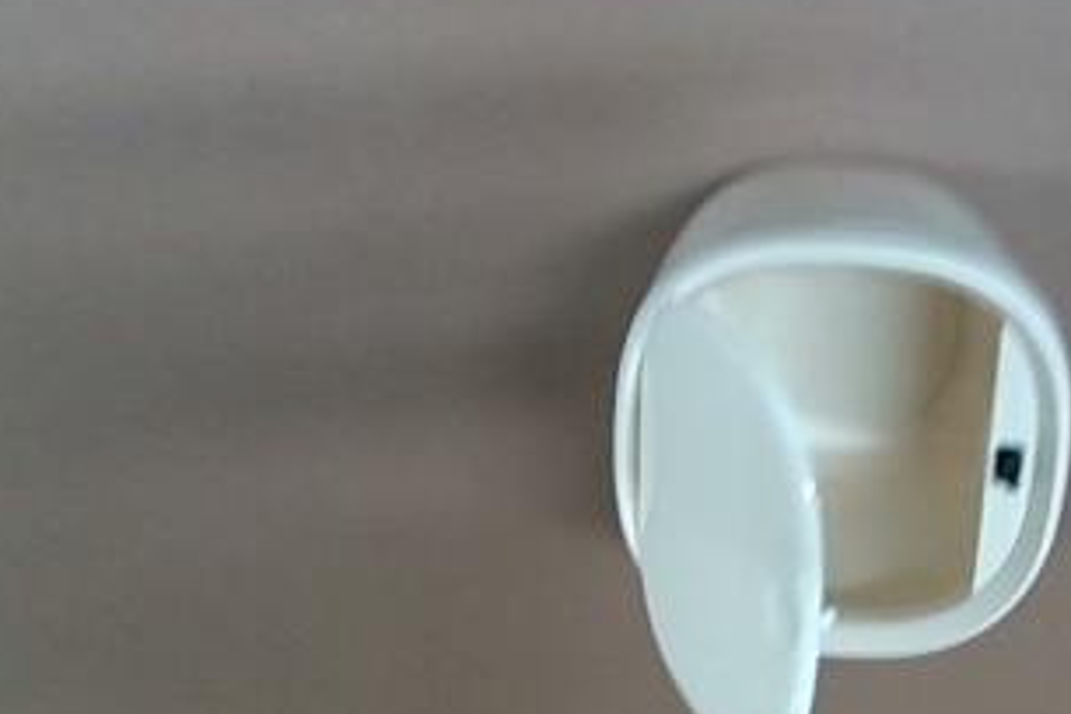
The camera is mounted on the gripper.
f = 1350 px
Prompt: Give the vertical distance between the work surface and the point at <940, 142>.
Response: 0.000 metres

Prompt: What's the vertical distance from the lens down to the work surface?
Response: 0.497 metres

